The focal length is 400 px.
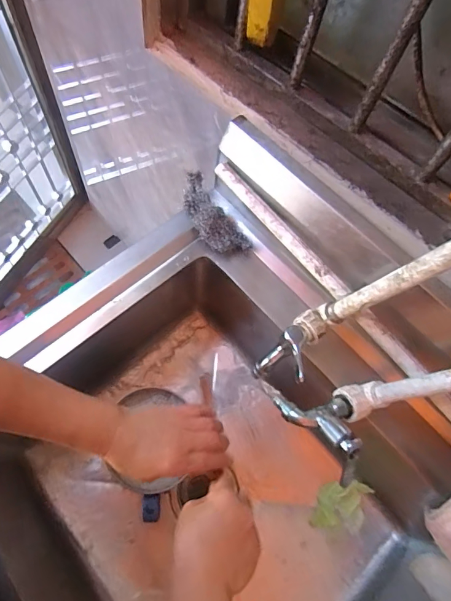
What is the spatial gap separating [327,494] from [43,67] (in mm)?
1148

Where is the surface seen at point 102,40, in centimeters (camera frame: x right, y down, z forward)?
(-32.3, -68.3, 95.6)

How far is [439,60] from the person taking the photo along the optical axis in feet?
1.523

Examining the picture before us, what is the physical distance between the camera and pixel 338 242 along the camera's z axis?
1.588 feet

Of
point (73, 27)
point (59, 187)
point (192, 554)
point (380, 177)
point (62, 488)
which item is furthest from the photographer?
point (59, 187)

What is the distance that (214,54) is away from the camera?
57.7cm

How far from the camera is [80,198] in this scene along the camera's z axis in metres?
1.398

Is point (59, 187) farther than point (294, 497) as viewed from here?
Yes

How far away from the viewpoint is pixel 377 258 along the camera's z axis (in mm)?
461

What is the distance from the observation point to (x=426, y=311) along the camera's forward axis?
0.462 metres

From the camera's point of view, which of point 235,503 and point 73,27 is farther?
point 73,27

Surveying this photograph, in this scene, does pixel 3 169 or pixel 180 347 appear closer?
pixel 180 347

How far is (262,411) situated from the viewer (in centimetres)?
72.8

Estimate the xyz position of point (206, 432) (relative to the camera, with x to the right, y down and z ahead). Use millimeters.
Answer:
(-24, 149, 470)

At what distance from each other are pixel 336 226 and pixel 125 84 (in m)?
0.948

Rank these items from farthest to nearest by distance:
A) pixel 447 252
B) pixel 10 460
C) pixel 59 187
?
pixel 59 187 → pixel 10 460 → pixel 447 252

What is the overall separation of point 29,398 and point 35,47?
0.935 m

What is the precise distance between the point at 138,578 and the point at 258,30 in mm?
803

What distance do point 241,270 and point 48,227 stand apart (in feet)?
3.337

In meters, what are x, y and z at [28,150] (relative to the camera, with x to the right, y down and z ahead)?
(-0.571, -0.436, 1.066)

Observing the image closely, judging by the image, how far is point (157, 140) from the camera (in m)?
1.367

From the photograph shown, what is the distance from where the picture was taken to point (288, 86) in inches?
20.79

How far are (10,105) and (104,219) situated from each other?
1.732 ft
